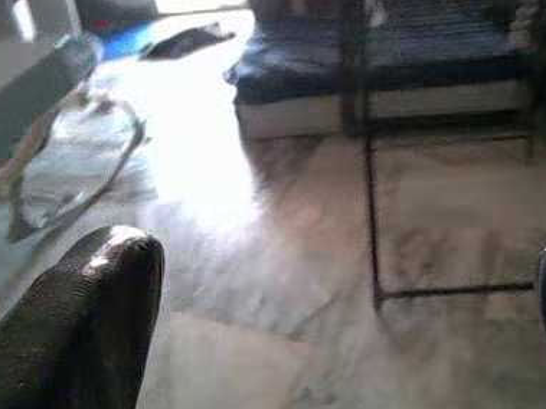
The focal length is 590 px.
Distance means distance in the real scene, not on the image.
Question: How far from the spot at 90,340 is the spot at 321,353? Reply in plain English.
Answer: Straight line: 106.9 cm.

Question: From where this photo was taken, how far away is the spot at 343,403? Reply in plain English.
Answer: That's 99.6 cm.

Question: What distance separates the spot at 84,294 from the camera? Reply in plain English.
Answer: The depth is 7.4 cm.

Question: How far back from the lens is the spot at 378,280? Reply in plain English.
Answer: Around 115.0 cm.

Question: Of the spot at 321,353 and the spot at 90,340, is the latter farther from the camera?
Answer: no

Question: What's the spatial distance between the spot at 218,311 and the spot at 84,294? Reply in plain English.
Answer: Somewhere around 118.0 cm.

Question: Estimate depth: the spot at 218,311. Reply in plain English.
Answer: I'd say 123.1 cm.

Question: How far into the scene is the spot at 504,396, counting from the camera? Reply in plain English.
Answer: It's roughly 96.0 cm from the lens.

